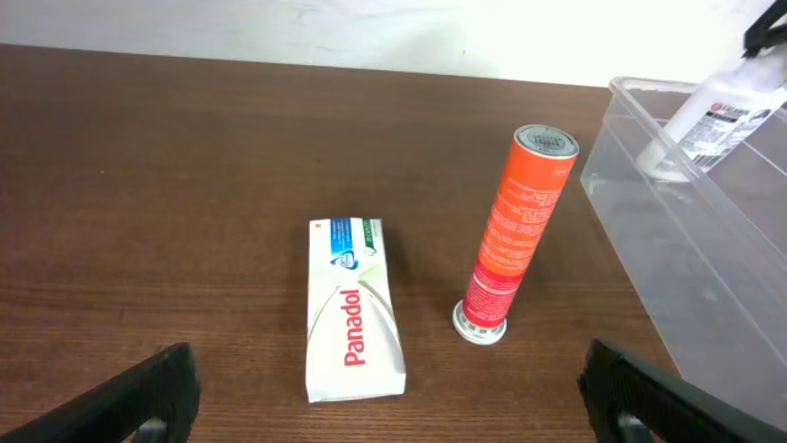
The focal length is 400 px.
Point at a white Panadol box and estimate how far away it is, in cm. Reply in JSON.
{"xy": [353, 345], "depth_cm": 21.1}
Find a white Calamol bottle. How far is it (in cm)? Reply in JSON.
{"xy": [739, 97], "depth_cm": 30.5}
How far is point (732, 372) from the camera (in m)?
0.213
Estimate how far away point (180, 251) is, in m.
0.286
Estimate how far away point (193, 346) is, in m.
0.233
